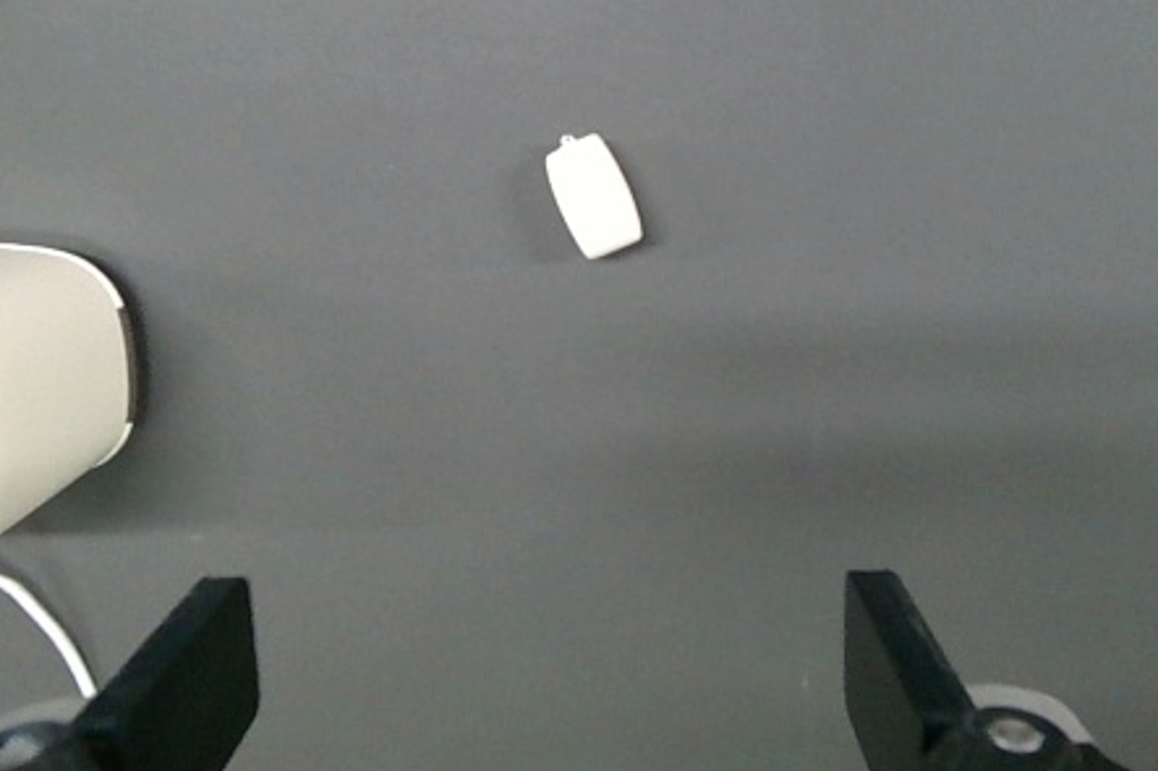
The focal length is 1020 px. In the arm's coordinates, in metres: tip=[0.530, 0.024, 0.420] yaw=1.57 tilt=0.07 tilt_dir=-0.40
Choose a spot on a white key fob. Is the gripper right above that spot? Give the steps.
White key fob: pixel (592, 194)
Spot straight below the gripper: (620, 250)
Error right in the picture ≈ -0.015 m
Error up in the picture ≈ 0.034 m
Picture right, in the arm's axes = (cos(yaw), sin(yaw)) = (cos(1.57), sin(1.57)) = (0.001, 1.000)
Picture up, in the arm's axes = (-sin(yaw), cos(yaw)) = (-1.000, 0.001)
Move = error right · picture right + error up · picture up = -0.015 · (0.001, 1.000) + 0.034 · (-1.000, 0.001) = (-0.034, -0.015) m
Target = tip + move = (0.530, 0.024) + (-0.034, -0.015) = (0.496, 0.009) m
Length of the move = √((-0.034)² + (-0.015)²) = 0.037 m
Lined up (within 0.02 m)? 0.037 ≥ 0.02, so no
